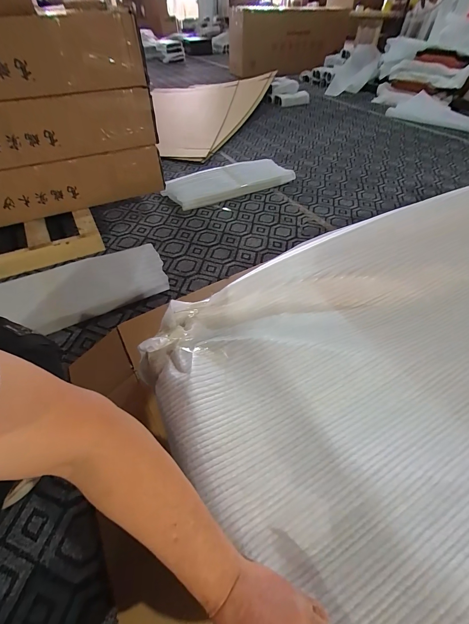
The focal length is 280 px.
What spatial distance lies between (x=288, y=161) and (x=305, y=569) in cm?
206.2

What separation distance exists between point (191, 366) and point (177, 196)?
132.8 centimetres

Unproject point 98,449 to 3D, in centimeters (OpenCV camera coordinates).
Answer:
(-13.2, 13.4, 27.5)

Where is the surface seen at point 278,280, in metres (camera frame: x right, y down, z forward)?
(0.102, -0.074, 0.663)

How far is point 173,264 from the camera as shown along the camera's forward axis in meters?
1.20

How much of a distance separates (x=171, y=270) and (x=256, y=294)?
0.61 metres

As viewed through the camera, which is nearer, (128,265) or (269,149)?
(128,265)

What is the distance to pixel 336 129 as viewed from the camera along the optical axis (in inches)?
88.13

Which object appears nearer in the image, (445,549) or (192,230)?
(445,549)

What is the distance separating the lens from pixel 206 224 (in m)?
1.43

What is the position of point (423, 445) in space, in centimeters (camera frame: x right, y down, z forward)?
(29.7, 21.0, 44.4)

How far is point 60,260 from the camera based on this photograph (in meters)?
1.16

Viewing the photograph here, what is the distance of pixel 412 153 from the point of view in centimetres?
191.1

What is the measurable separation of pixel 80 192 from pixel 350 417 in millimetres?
1396

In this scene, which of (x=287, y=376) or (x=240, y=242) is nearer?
(x=287, y=376)

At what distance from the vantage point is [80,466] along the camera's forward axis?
0.28 meters

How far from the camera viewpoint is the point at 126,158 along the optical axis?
4.172 ft

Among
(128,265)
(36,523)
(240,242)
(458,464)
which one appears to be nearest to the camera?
(458,464)

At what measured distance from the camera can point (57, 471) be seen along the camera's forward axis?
280 millimetres

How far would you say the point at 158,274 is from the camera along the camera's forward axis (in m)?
1.04

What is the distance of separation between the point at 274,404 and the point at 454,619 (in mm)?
313

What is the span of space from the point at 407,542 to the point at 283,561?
0.526 ft

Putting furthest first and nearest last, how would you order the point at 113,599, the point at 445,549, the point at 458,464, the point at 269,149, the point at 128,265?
the point at 269,149 > the point at 128,265 > the point at 113,599 > the point at 458,464 > the point at 445,549
